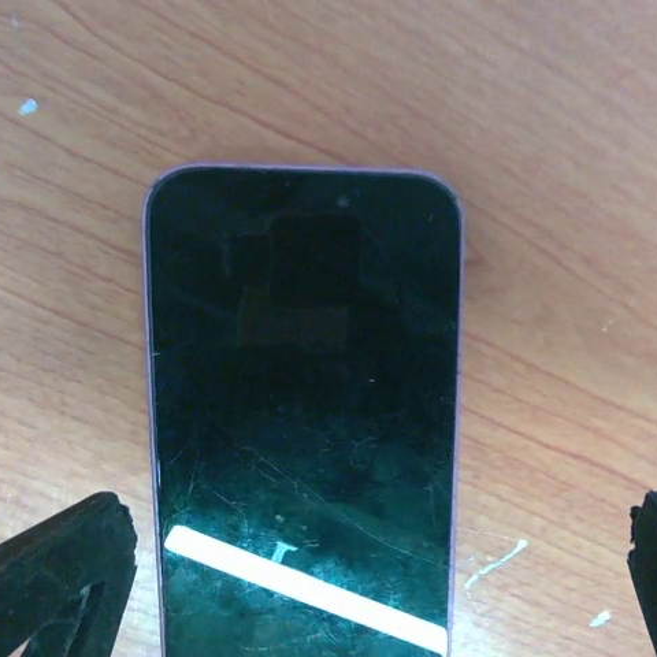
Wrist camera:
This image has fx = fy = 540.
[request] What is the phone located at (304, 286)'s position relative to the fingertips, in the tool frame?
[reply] 1.8 cm left, 2.9 cm up, 4.4 cm forward
